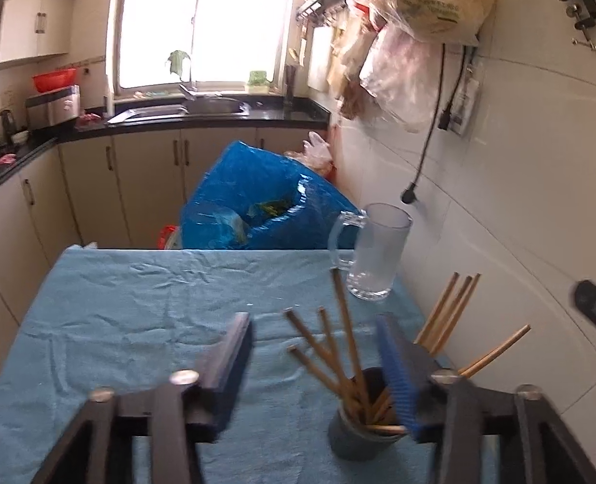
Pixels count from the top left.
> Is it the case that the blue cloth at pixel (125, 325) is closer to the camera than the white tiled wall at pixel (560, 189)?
No
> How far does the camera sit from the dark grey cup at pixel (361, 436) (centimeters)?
21.8 cm
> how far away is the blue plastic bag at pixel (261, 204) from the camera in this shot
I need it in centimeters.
83.5 cm
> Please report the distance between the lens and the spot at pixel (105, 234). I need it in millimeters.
1474 mm
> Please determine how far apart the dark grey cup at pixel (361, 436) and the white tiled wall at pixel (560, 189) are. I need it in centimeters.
40.2 cm
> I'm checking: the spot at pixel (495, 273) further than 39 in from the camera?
No
